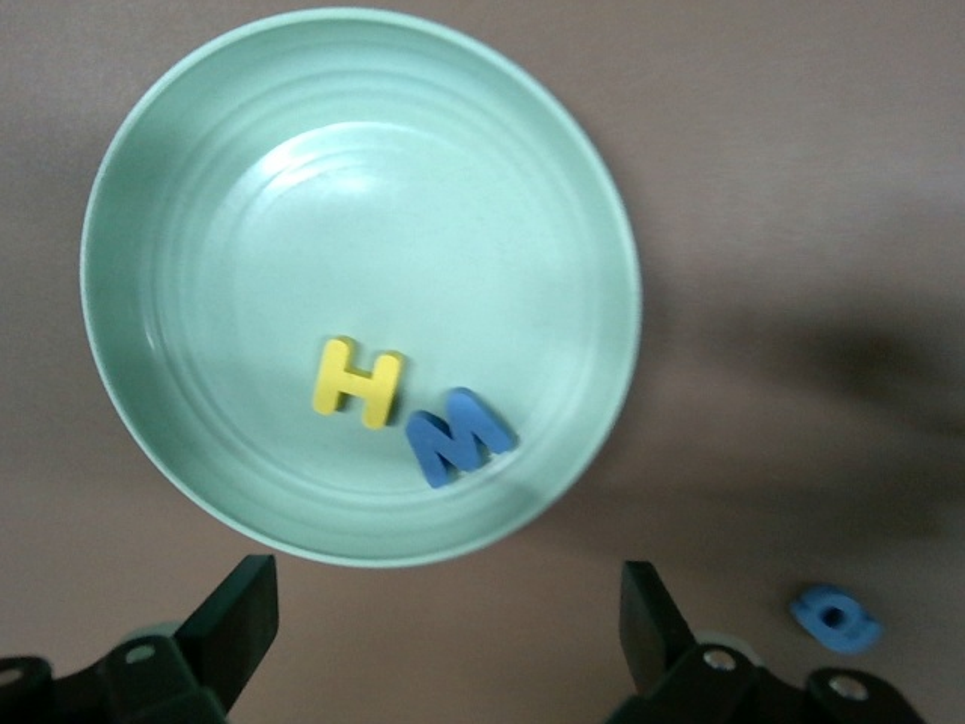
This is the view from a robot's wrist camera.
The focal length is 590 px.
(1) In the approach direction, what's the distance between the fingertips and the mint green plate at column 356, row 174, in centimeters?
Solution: 6.3 centimeters
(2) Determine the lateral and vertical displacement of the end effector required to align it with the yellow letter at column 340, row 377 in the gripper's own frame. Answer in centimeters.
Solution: 4.7 centimeters to the left, then 5.3 centimeters up
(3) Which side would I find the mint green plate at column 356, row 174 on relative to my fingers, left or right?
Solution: Left
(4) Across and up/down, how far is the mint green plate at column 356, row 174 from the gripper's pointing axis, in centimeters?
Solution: 3.8 centimeters to the left, then 12.9 centimeters up
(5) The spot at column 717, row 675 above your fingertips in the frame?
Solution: No
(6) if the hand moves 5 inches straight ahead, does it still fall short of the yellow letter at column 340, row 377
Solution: No
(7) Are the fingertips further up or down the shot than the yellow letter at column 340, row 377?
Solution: Down
